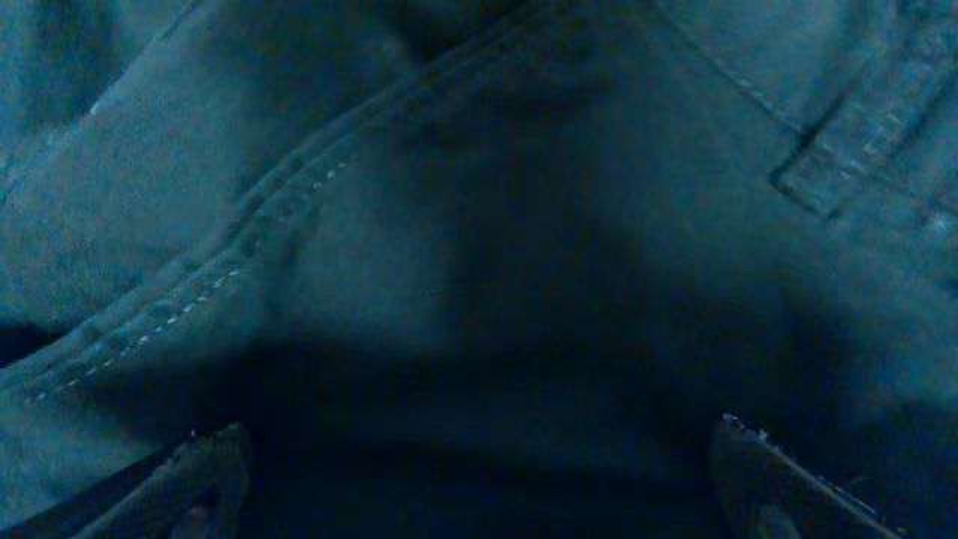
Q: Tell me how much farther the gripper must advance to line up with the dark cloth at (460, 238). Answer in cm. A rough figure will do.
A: 4
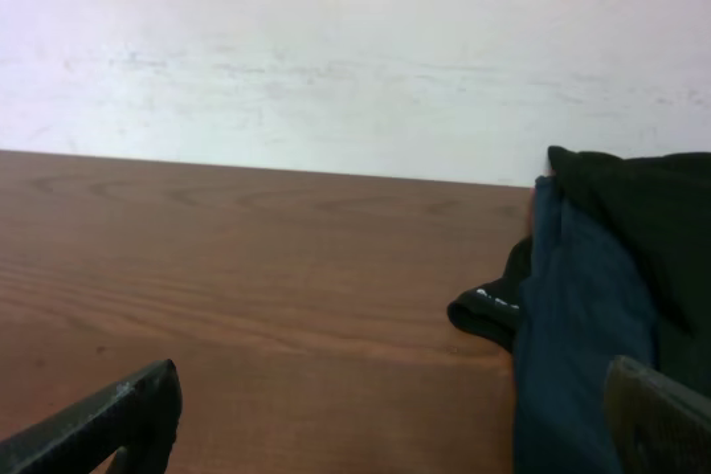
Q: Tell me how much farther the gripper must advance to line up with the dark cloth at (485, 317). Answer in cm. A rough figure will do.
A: 22
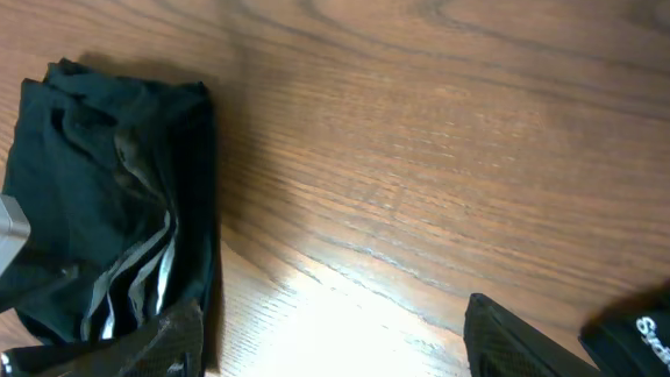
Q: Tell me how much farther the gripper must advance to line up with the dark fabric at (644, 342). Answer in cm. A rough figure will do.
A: 8
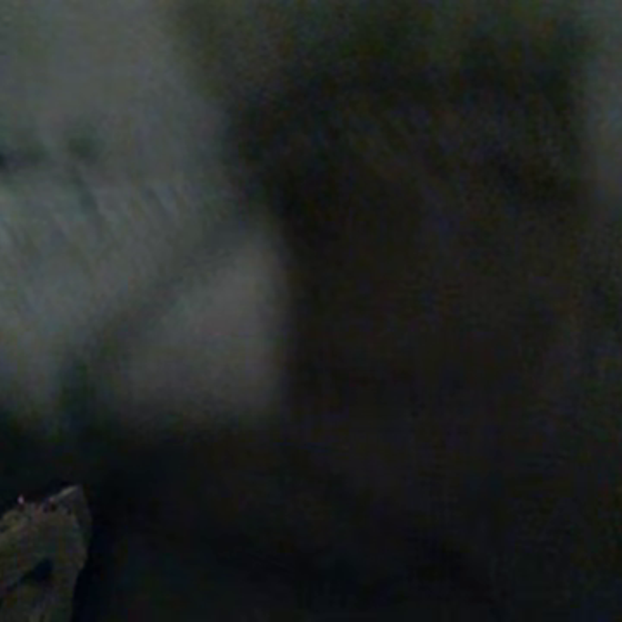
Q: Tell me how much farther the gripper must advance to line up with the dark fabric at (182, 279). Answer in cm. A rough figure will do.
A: 4
